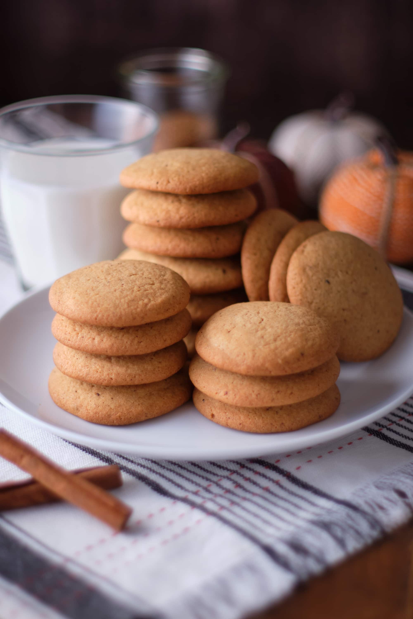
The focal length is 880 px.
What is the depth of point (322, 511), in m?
0.376
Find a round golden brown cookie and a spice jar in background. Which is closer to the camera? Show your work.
Round golden brown cookie: at (262, 384), depth ~ 38.9 cm
Spice jar in background: at (178, 92), depth ~ 65.9 cm
Comparison: 38.9 < 65.9
Closer: round golden brown cookie
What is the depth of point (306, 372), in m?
0.396
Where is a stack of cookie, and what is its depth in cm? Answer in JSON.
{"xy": [192, 221], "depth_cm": 42.9}
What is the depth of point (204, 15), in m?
0.839
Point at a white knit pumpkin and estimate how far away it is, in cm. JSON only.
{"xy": [321, 145], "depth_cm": 66.4}
